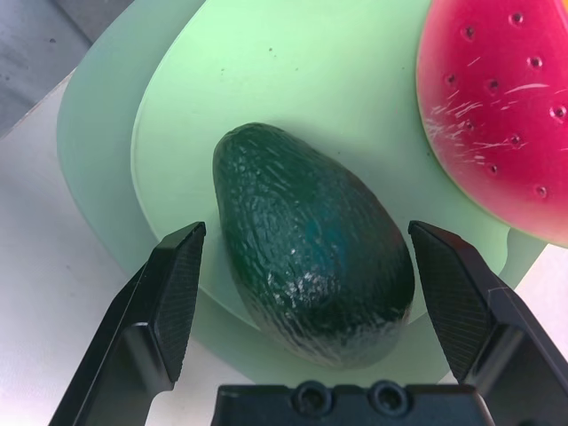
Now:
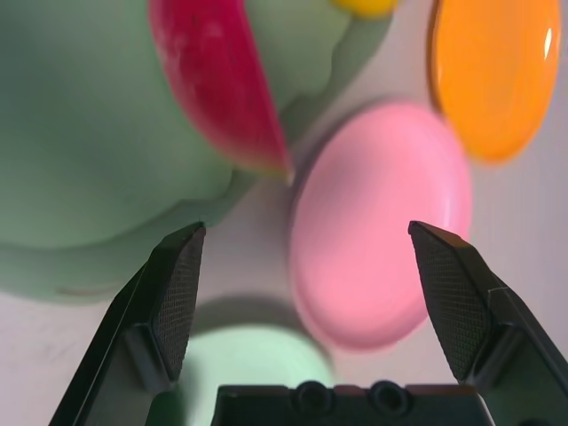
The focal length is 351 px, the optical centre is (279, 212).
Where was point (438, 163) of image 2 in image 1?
out of view
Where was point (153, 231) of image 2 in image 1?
[415, 339]
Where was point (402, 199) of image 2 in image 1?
out of view
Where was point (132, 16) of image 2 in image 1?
[382, 106]
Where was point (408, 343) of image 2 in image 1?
out of view
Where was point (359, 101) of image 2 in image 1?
out of view
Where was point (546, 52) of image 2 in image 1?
out of view
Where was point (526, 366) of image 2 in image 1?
on the gripper
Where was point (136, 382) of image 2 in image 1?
on the gripper
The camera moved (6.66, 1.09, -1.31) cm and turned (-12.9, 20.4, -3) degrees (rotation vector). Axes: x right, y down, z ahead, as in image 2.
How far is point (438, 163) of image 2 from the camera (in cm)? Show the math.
Same point in image 1: out of view, so can't triangulate
Depth ≈ 29.0 cm
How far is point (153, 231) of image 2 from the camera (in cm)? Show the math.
Same point in image 1: (415, 339)
Lens distortion: small
Without the rotation = (415, 339) rotated by (12.9, -20.4, 3) degrees = (276, 252)
Disparity in x = 276 − 153 = 123 px
Pixels from centre = 276 − 279 = -3 px
Depth = (focal length × move right − pixels from centre × move ahead) ÷ disparity = (351 × 6.66 − (-3) × (-1.31)) ÷ 123 = (2337.66 − 3.93) ÷ 123 = 2333.73 ÷ 123 = 19.0 cm
